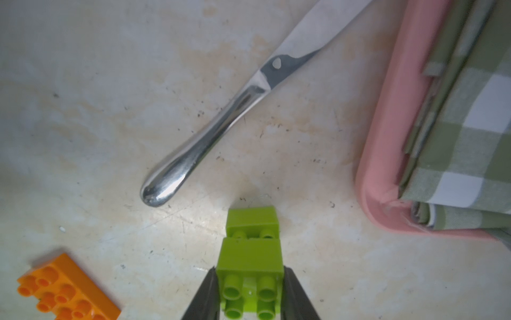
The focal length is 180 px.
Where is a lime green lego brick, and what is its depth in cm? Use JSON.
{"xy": [252, 220], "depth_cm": 11.0}
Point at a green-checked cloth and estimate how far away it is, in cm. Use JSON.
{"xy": [462, 172], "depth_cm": 10.1}
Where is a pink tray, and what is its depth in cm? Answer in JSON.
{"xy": [405, 86], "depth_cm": 10.1}
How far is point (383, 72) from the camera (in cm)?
9.9
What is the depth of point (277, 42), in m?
0.094
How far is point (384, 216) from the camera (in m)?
0.118
